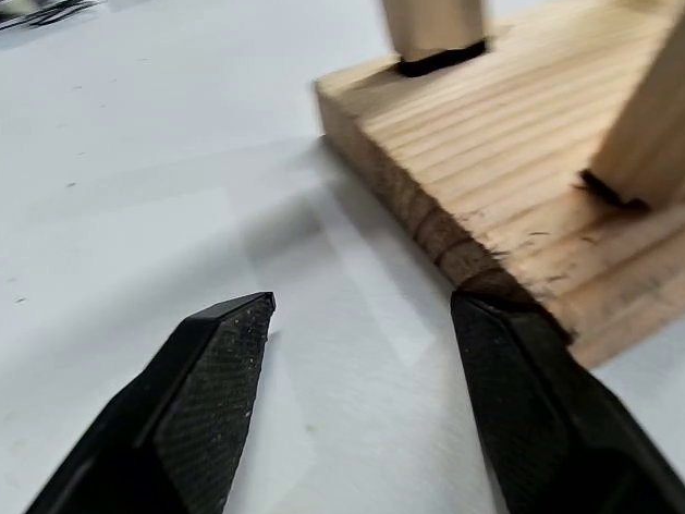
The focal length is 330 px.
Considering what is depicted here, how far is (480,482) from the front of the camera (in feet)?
0.228

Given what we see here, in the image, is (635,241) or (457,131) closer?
(635,241)

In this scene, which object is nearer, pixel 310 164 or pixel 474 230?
pixel 474 230

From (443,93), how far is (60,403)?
0.170 m

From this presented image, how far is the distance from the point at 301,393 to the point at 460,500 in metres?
0.045

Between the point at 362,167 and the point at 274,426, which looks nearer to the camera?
the point at 274,426

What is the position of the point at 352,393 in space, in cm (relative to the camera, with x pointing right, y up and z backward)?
(0.3, -3.7, -8.7)

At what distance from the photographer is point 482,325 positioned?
0.074 m

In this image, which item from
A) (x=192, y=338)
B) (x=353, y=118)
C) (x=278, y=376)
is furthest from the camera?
(x=353, y=118)

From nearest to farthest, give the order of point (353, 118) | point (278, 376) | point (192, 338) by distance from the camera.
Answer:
point (192, 338)
point (278, 376)
point (353, 118)

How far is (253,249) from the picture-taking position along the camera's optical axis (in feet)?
0.420

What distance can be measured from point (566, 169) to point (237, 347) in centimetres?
10.4

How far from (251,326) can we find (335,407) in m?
0.031

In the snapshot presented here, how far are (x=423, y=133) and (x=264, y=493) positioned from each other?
0.120 m

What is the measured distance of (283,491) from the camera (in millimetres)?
74

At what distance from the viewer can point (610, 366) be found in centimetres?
8.1

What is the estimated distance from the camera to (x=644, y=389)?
0.247ft

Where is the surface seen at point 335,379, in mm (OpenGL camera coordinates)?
(-2, -34, -90)

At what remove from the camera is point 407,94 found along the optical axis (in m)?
0.142

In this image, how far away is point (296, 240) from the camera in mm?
128

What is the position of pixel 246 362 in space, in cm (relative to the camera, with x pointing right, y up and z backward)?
(-2.4, -2.6, -8.1)

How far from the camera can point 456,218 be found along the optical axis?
0.092 meters

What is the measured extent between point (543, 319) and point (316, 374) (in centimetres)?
5.9
